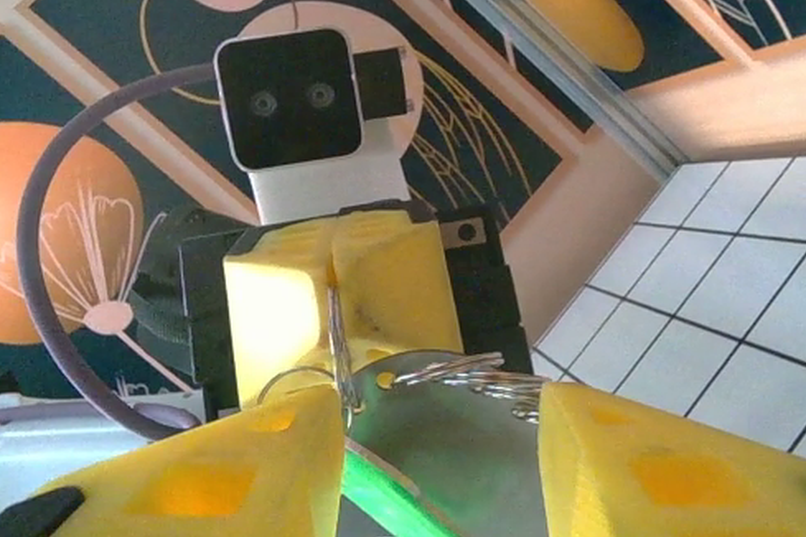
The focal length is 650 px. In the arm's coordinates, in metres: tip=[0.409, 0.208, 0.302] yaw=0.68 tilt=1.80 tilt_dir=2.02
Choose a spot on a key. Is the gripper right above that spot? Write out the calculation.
Key: pixel (394, 501)
Going straight down, the gripper lands: below the image
Gap right in the image ≈ -0.021 m
Gap up in the image ≈ 0.013 m
Image right, in the arm's axes = (cos(yaw), sin(yaw)) = (cos(0.68), sin(0.68)) = (0.778, 0.629)
Image up, in the arm's axes = (-sin(yaw), cos(yaw)) = (-0.629, 0.778)
Move = gap right · image right + gap up · image up = -0.021 · (0.778, 0.629) + 0.013 · (-0.629, 0.778) = (-0.025, -0.003) m
Target = tip + move = (0.409, 0.208) + (-0.025, -0.003) = (0.384, 0.205) m
Length of the move = √((-0.025)² + (-0.003)²) = 0.025 m
Lined up (within 0.02 m)? 0.025 ≥ 0.02, so no
